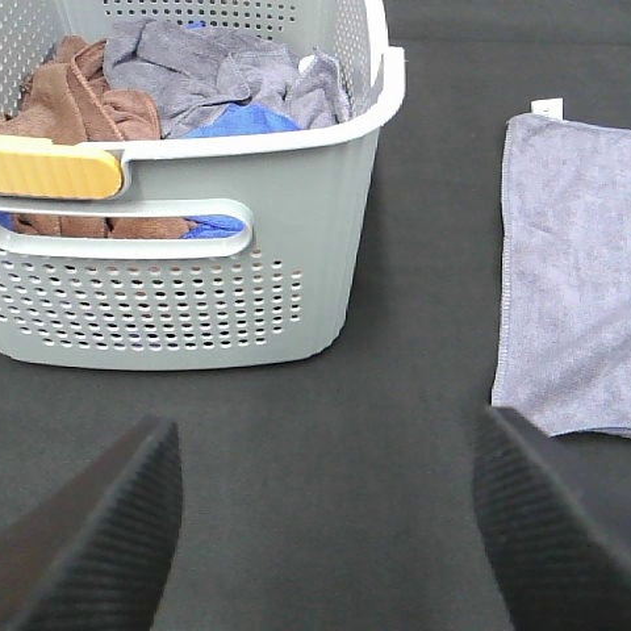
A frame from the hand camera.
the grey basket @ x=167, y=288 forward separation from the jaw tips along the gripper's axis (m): 0.209
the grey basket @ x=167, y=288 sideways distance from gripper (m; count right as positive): -0.076
